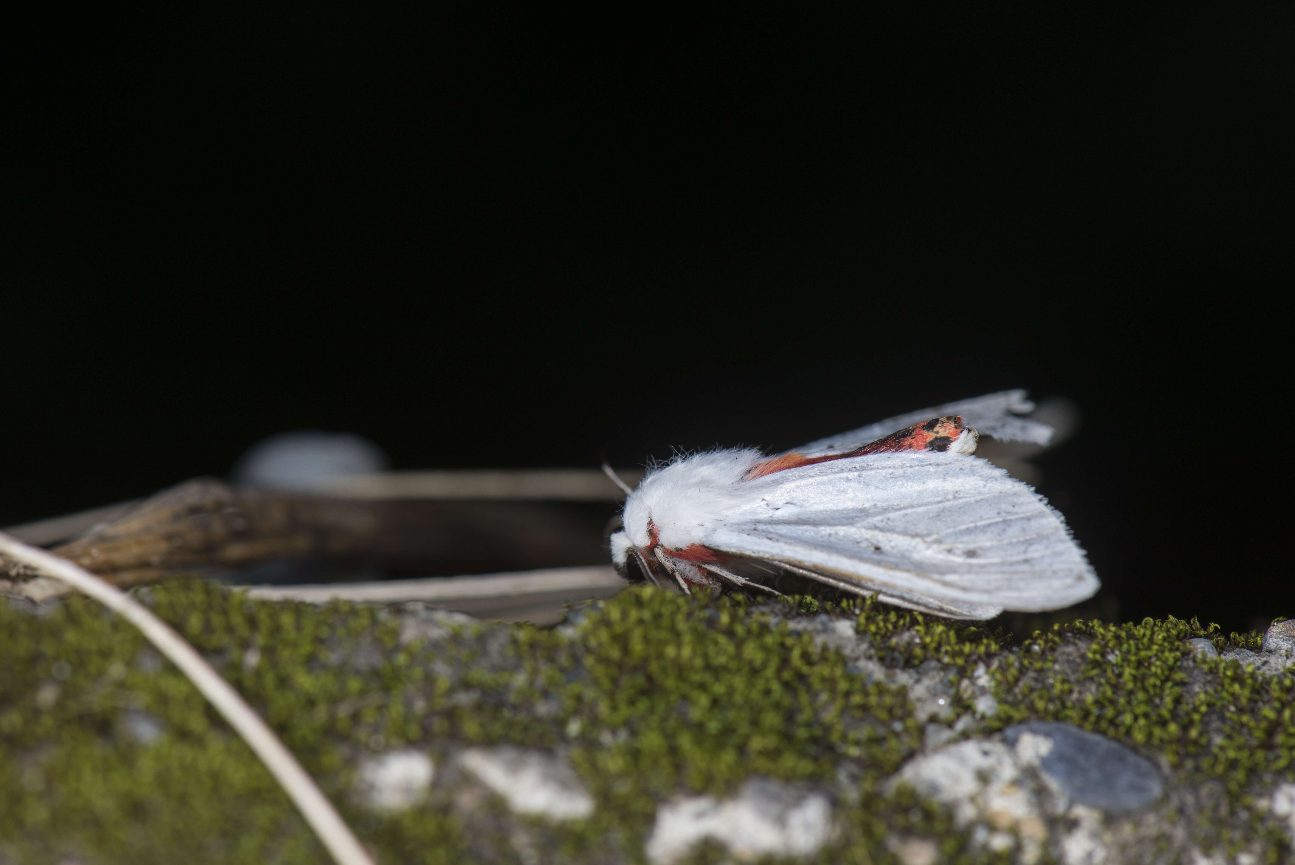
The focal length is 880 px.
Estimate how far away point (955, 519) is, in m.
0.047
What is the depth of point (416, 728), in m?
0.033
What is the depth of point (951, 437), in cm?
5.1
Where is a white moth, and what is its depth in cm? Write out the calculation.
Position in the image: (864, 518)
Endpoints: (623, 514), (1062, 522)
Apparent size = √((1062 - 623)² + (522 - 514)²) = 439 px
Actual size ≈ 2.4 cm
Depth = focal length · actual size / apparent size = 880 · 2.4 / 439 = 4.8 cm
